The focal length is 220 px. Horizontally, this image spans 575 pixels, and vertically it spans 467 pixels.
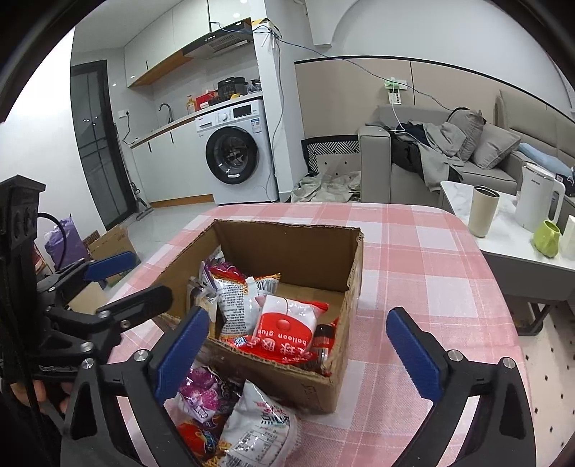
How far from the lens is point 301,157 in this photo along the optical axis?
1.902 m

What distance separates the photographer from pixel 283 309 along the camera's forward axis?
0.182 meters

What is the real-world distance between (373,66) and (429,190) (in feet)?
4.434

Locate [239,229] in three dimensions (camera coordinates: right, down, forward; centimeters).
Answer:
(-7.7, -2.7, 28.7)

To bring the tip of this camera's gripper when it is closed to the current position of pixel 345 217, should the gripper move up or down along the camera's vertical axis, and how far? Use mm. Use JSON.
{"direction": "up", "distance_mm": 111}

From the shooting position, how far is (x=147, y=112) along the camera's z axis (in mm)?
2018

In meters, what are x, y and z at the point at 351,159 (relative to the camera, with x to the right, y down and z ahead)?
(0.526, -0.879, 1.996)

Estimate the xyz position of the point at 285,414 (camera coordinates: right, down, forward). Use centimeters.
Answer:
(-0.9, 11.7, 12.5)

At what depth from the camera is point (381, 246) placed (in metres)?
0.382

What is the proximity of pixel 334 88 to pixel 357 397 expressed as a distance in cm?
223.8

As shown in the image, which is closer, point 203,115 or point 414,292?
point 414,292

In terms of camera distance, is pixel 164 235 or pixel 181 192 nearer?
pixel 164 235

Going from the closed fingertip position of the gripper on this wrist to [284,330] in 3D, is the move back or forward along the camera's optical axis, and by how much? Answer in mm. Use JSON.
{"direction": "forward", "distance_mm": 36}

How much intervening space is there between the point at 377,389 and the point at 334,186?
1.906 metres

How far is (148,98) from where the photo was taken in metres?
1.939

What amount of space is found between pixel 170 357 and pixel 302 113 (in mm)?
2277

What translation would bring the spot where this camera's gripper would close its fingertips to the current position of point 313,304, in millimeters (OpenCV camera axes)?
(13, 13, 66)

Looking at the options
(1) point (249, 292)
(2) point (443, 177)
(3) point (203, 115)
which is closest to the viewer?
(1) point (249, 292)

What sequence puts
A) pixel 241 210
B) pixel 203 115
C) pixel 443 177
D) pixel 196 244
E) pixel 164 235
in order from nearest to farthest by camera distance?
pixel 196 244 → pixel 241 210 → pixel 443 177 → pixel 203 115 → pixel 164 235

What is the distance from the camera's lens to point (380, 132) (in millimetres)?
1264

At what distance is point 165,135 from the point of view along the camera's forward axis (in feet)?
5.861

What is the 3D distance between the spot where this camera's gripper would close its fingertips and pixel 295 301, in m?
0.061

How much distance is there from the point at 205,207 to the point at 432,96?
250.3 centimetres

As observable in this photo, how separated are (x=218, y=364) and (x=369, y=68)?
7.532ft

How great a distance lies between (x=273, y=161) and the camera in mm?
1637

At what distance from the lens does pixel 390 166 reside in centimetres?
121.1

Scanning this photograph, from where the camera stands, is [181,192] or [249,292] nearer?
[249,292]
